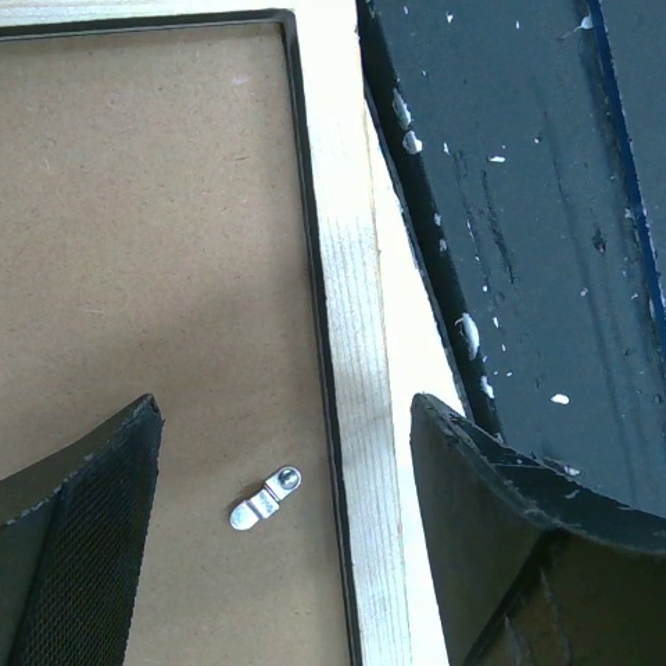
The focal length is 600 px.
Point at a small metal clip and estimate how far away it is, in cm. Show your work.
Pixel: (253, 509)
Edges: (233, 528), (297, 472)
Size in the image = sqrt((297 - 233)^2 + (528 - 472)^2) = 85 px
Physical size ≈ 2.4 cm
Depth = focal length * physical size / size in the image = 600 * 2.4 / 85 = 16.9 cm
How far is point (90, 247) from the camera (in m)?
0.146
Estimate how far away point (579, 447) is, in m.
0.194
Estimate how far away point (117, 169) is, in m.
0.145
